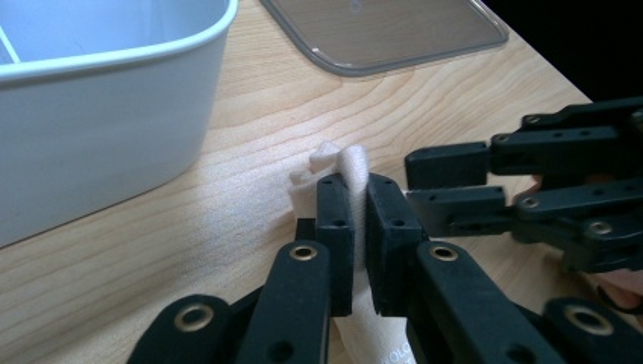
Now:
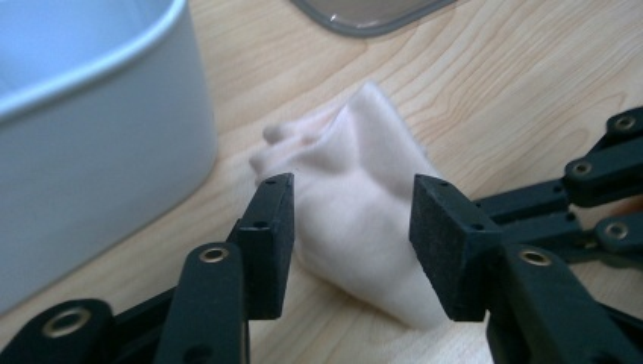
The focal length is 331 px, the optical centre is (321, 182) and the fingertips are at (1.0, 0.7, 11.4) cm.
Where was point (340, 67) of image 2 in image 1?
[318, 95]
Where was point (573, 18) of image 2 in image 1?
[496, 102]
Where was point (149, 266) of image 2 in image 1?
[117, 243]
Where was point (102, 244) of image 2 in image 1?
[73, 213]
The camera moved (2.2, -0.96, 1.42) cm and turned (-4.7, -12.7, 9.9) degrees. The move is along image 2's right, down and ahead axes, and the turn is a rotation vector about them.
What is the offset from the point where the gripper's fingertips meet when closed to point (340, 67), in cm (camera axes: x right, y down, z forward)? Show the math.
In image 1: (318, 95)
Lens distortion: small
Corrected for the turn = (318, 95) rotated by (4.7, 12.7, -9.9) degrees = (375, 59)
Parallax in x = 375 − 340 = 35 px
Pixels from centre = 375 − 321 = 54 px
Depth = (focal length × move right − pixels from centre × move ahead) ÷ parallax = (331 × 2.2 − 54 × 1.42) ÷ 35 = (728.2 − 76.68) ÷ 35 = 651.52 ÷ 35 = 18.6 cm
Right of the camera = (x − centre x) × depth ÷ focal length = (340 − 321) × 18.6 ÷ 331 = 1.1 cm
Down from the camera = (y − centre y) × depth ÷ focal length = (67 − 182) × 18.6 ÷ 331 = -6.5 cm
From the fingertips = (right, down, depth) − fingertips = (1.1, -6.5, 18.6) − (1.0, 0.7, 11.4) = (0.1, -7.2, 7.2) cm
Between the fingers? no
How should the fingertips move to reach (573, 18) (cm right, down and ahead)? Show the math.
In image 1: (496, 102)
Lens distortion: small, but the parallax is too slight for a reliable depth
Estimated depth ≈ 24.0 cm
Right of the camera ≈ 18.5 cm
Down from the camera ≈ -12.0 cm
From the fingertips = (right, down, depth) − fingertips = (18.5, -12.0, 24.0) − (1.0, 0.7, 11.4) = (17.5, -12.7, 12.6) cm
Between the fingers? no
